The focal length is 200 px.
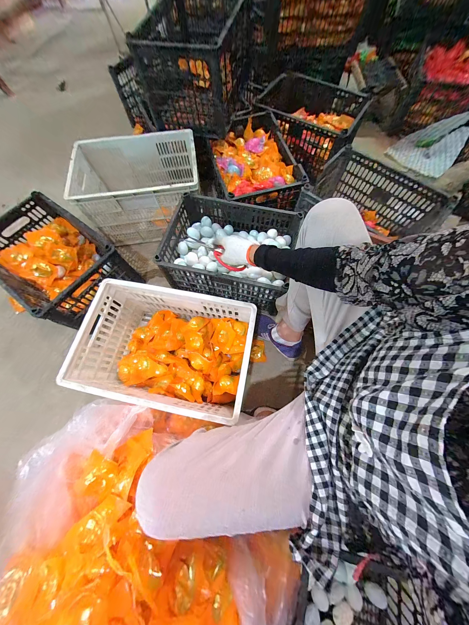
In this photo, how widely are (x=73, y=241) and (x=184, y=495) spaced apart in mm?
985

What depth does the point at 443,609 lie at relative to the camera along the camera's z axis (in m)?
0.15

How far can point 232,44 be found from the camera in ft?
2.83

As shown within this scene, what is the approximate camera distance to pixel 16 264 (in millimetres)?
742

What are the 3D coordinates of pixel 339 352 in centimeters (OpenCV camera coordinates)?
(21.1, 8.1, 39.6)

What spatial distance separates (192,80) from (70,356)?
1007 mm

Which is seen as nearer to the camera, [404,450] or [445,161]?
[404,450]

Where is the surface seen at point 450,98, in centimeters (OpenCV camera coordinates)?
(98.0, -97.1, 89.4)

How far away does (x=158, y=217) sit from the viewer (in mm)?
824

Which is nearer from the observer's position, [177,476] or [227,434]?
[177,476]

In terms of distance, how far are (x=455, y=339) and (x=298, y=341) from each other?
1.432 feet

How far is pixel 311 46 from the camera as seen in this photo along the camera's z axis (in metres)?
0.91

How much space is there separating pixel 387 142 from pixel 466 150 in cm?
32.2

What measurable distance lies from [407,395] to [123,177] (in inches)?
49.06

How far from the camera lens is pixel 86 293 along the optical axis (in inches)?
26.70

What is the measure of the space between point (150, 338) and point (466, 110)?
1708mm

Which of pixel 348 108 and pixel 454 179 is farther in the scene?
pixel 348 108

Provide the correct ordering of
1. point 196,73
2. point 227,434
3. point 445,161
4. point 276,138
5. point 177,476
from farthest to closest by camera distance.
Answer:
1. point 445,161
2. point 276,138
3. point 196,73
4. point 227,434
5. point 177,476

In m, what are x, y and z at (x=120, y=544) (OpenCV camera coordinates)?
(-0.188, 0.381, 0.324)

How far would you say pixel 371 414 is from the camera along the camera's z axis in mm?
220

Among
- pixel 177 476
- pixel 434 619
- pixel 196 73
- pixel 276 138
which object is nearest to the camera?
pixel 434 619

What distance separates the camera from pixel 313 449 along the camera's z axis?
338 mm

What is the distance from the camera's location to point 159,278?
2.874 ft
